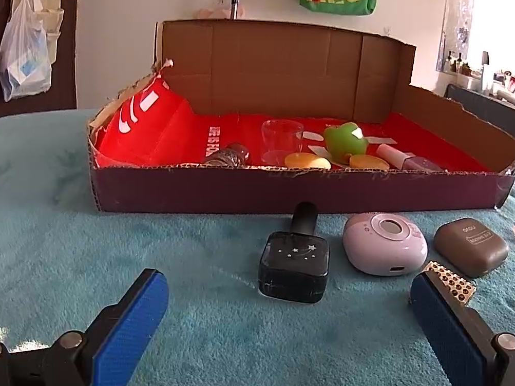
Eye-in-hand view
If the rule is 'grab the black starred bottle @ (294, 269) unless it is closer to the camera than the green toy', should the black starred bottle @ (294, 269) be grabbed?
no
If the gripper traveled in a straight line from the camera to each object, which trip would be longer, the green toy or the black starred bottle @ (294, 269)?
the green toy
